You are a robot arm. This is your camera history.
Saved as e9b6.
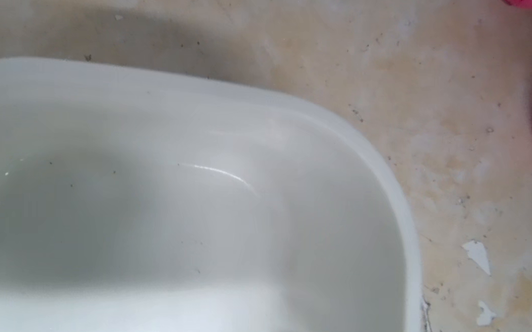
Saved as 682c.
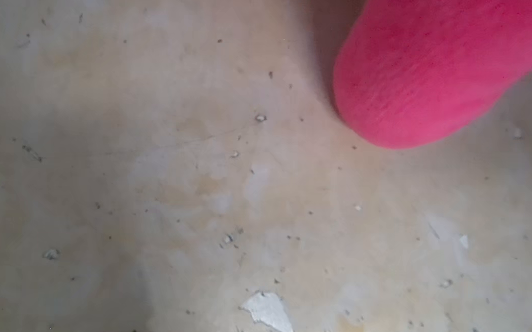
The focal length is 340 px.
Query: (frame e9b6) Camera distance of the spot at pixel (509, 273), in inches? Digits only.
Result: 8.6
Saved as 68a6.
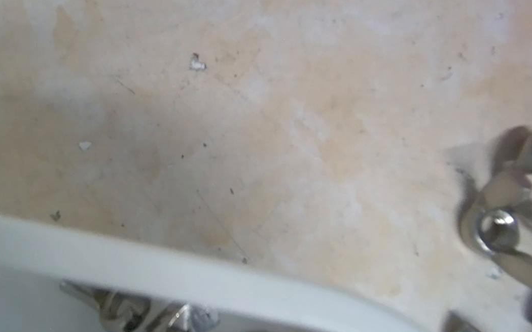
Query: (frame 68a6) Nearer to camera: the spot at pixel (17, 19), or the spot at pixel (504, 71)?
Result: spot at pixel (17, 19)
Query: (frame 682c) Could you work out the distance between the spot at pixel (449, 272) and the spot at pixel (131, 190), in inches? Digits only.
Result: 4.6
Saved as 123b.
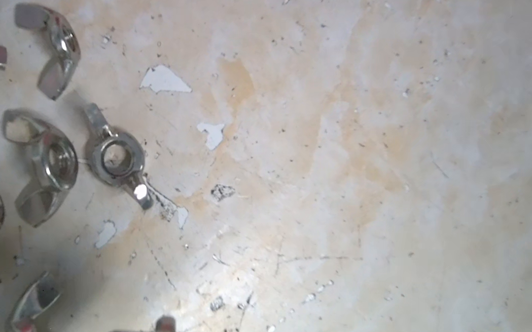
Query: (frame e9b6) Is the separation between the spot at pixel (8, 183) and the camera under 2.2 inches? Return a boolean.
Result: False
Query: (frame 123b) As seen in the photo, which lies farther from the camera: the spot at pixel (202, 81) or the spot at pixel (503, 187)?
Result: spot at pixel (503, 187)
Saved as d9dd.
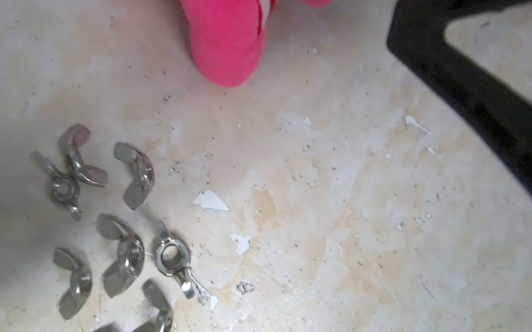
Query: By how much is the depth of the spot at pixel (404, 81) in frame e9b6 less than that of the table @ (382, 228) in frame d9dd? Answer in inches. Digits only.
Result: 1.4
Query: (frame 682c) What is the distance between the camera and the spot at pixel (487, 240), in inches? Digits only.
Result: 5.9
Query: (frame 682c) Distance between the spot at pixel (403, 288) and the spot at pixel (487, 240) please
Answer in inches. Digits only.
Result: 1.4
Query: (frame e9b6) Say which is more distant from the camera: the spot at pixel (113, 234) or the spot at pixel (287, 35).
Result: spot at pixel (287, 35)
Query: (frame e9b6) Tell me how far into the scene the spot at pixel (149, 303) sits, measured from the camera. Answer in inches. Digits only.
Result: 5.7
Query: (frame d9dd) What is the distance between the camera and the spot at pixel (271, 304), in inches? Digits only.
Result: 8.0
